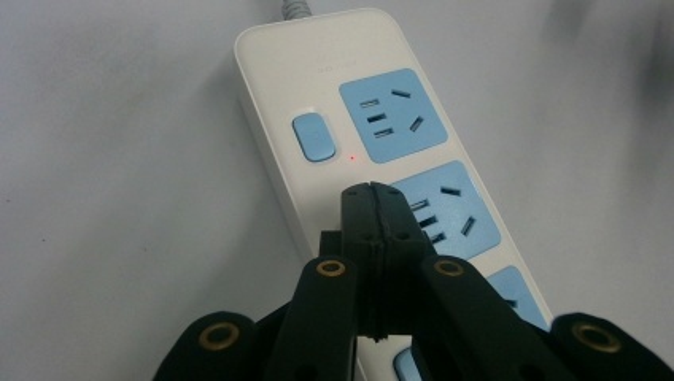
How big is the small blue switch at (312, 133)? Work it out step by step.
Actual span ≈ 1.8 cm
Edges: (304, 115), (323, 159)
Apparent span = √((323 - 304)² + (159 - 115)²) = 48 px
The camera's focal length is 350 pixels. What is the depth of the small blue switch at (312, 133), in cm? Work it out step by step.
Depth = focal length × actual span / apparent span = 350 × 1.8 / 48 = 13.1 cm
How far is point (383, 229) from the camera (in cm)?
8.0
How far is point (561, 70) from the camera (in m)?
0.200
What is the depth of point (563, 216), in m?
0.169
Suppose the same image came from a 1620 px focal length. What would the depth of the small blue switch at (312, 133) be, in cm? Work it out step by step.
Depth = focal length × actual span / apparent span = 1620 × 1.8 / 48 = 60.8 cm
